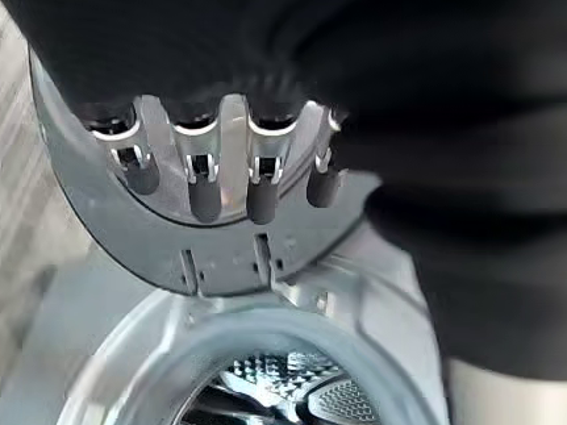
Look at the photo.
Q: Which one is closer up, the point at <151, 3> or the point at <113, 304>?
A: The point at <151, 3>.
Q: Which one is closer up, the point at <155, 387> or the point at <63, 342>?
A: The point at <155, 387>.
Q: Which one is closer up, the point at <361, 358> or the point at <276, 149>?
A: The point at <276, 149>.
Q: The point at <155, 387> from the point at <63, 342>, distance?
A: 17.1 cm.
